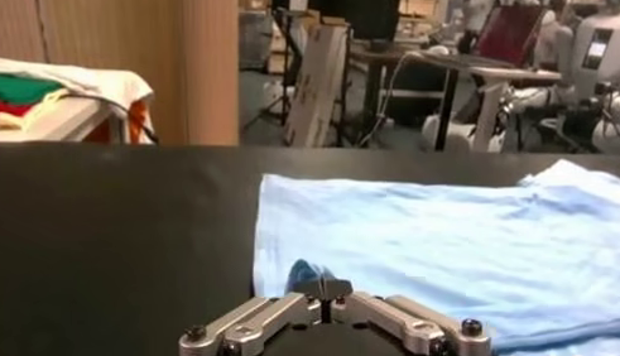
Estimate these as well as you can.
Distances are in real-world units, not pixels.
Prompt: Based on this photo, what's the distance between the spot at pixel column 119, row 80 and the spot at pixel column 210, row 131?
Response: Approximately 70.2 cm.

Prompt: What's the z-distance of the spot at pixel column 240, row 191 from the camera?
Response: Approximately 43.2 cm.

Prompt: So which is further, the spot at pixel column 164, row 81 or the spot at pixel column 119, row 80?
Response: The spot at pixel column 164, row 81.

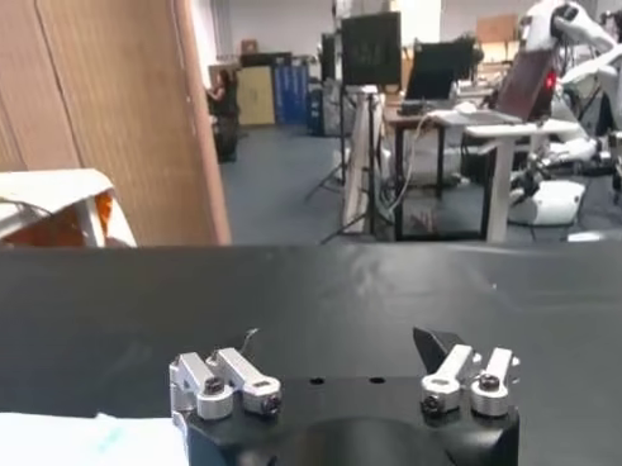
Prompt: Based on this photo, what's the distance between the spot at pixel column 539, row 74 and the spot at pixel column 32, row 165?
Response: Approximately 224.1 cm.

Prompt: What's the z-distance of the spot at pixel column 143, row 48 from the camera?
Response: Approximately 174.4 cm.

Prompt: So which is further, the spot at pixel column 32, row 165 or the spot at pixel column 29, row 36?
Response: The spot at pixel column 32, row 165.

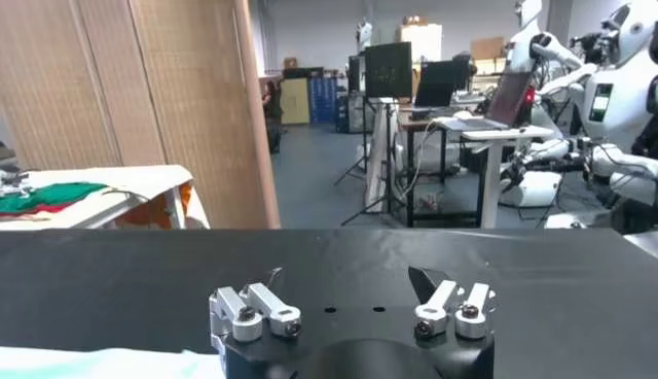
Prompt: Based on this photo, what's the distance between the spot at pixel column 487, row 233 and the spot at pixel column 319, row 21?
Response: Approximately 669.8 cm.

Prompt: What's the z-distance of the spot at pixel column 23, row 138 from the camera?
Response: Approximately 194.0 cm.

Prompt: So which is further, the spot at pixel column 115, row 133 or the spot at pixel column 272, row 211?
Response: The spot at pixel column 115, row 133.

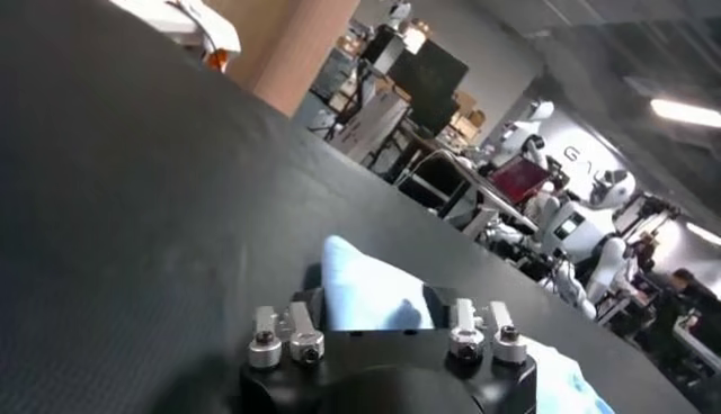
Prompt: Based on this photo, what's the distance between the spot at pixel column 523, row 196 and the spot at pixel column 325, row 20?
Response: Approximately 120.1 cm.

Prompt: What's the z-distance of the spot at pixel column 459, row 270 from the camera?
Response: Approximately 48.2 cm.

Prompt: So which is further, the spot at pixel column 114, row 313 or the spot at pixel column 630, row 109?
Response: The spot at pixel column 630, row 109.

